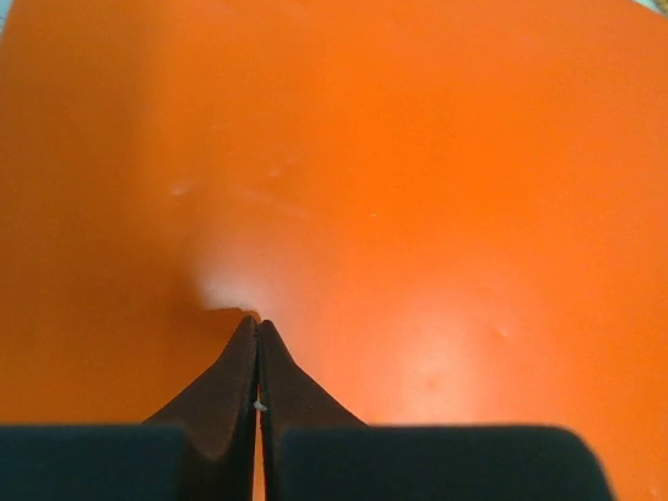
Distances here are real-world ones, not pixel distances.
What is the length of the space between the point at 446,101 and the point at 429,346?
74 mm

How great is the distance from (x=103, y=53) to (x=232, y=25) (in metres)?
0.035

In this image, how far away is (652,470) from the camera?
19.7 cm

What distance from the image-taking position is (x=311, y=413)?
0.275ft

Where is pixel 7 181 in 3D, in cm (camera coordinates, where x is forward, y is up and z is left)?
(12.4, 1.8, 8.3)

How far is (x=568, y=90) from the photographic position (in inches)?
7.11

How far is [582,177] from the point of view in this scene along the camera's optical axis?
18.3 centimetres

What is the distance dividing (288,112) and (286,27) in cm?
2.4

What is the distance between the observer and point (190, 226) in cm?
14.0

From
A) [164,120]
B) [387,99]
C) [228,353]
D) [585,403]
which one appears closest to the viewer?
[228,353]

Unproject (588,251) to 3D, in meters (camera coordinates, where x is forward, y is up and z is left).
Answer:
(0.185, -0.001, -0.083)

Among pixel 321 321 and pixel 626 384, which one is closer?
pixel 321 321

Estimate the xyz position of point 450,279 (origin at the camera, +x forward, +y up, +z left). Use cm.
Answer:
(16.7, -0.9, -3.5)

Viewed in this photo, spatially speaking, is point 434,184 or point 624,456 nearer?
point 434,184

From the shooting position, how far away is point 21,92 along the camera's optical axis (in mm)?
125

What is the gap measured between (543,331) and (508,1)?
0.343ft

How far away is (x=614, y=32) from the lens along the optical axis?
0.187m

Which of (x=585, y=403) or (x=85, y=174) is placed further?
(x=585, y=403)

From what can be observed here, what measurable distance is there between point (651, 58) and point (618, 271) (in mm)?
72

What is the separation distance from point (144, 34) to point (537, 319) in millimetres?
146

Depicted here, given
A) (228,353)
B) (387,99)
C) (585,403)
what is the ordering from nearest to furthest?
(228,353) < (387,99) < (585,403)

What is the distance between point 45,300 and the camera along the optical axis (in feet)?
0.416

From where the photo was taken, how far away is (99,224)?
0.132 metres
